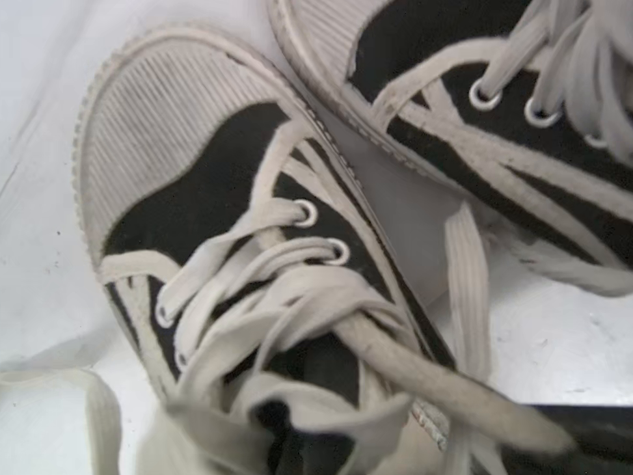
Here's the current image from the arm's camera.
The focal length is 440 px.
Between the spot at pixel (229, 127) and the spot at pixel (80, 258), the lens is nearest to the spot at pixel (229, 127).
Between the spot at pixel (457, 8) and the spot at pixel (539, 461), the lens is nearest to the spot at pixel (539, 461).
Between the spot at pixel (551, 183) and the spot at pixel (54, 322), the lens is nearest to the spot at pixel (551, 183).
In this image, the depth of the spot at pixel (473, 104) is roughly 4.5 inches.
